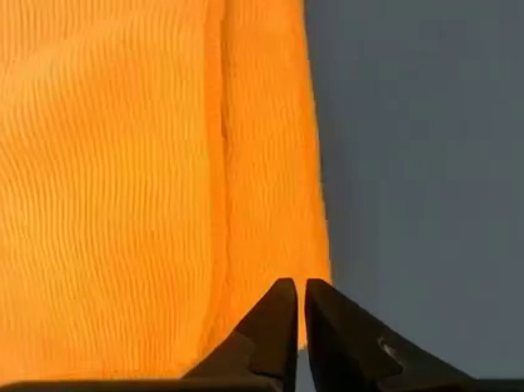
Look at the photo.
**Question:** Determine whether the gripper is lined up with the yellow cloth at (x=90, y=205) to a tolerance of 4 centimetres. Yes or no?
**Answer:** No

